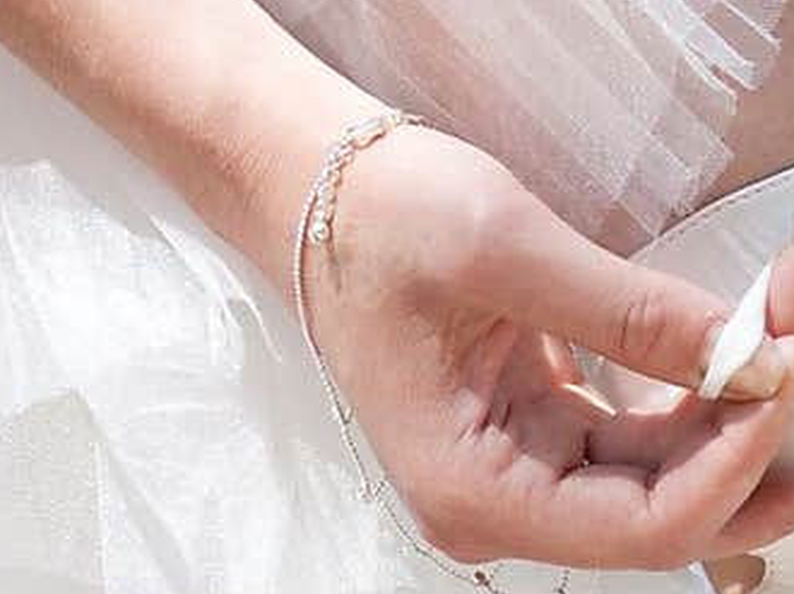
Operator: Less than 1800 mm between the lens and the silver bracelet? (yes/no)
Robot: Yes
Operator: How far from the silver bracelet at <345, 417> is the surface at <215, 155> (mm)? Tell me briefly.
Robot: Looks like 56 mm.
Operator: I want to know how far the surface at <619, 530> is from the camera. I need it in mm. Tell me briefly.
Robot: That's 900 mm.
